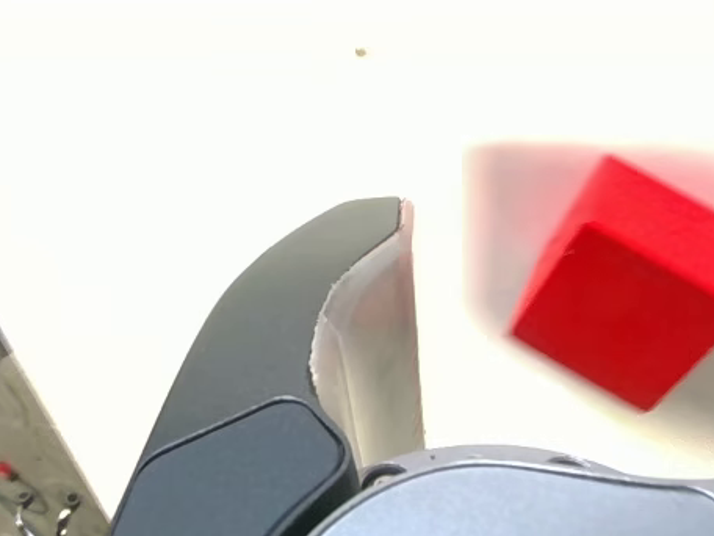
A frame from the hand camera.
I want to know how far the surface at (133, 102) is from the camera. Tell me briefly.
22.0 cm.
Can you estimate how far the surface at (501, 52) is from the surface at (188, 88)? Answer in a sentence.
I'd say 10.7 cm.
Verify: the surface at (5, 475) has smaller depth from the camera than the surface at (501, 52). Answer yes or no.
No
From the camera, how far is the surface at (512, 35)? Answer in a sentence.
It's 14.9 cm away.
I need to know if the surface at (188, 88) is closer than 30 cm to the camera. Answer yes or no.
Yes
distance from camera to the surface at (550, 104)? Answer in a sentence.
It's about 15.3 cm away.
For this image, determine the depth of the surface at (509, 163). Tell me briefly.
Estimated at 16.6 cm.
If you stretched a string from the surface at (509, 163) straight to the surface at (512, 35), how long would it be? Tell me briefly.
Around 3.4 cm.
